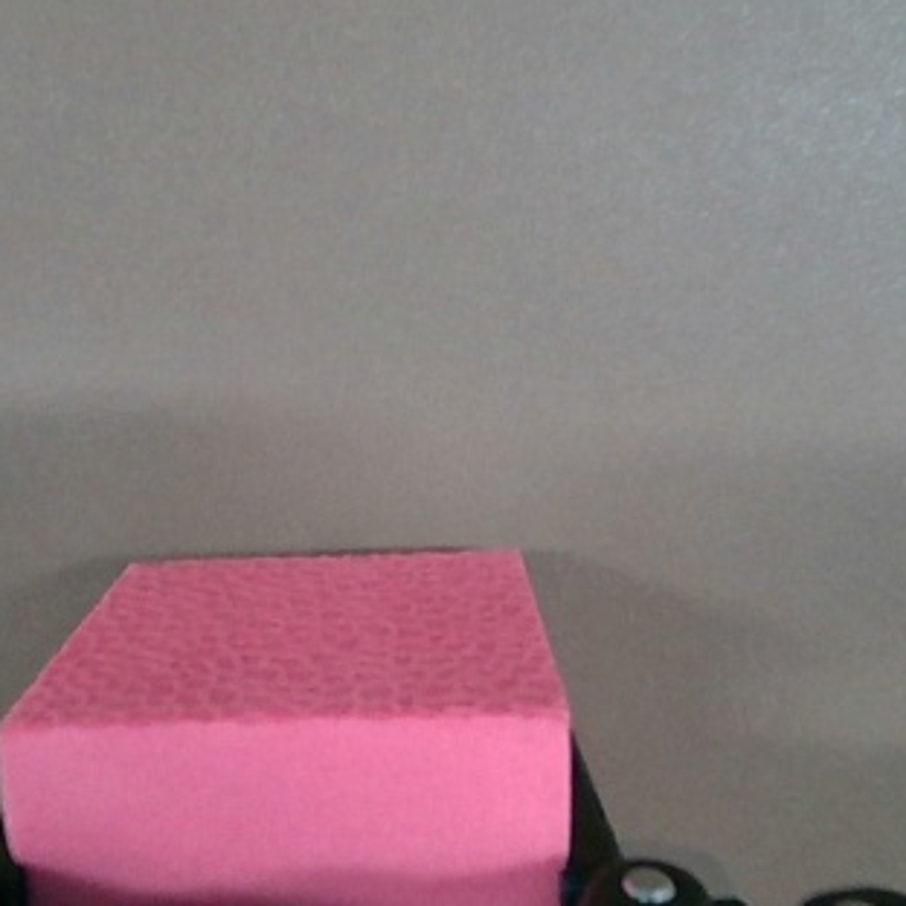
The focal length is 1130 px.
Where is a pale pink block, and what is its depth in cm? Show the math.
Location: (283, 770)
Endpoints: (4, 802), (567, 802)
Span in pixels = 567 - 4 = 563 px
Real span ≈ 5.8 cm
Depth = focal length · real span / span in pixels = 1130 · 5.8 / 563 = 11.6 cm
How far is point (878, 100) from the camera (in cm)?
17.9
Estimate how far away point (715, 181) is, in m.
0.181
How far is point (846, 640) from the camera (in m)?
0.186
